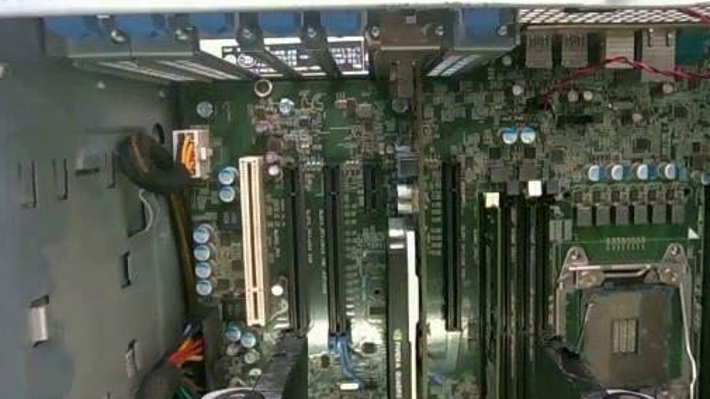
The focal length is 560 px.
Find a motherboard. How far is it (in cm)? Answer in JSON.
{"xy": [446, 219], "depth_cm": 29.0}
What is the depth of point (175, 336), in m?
0.280
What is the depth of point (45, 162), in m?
0.176
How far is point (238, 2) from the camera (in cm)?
13.5
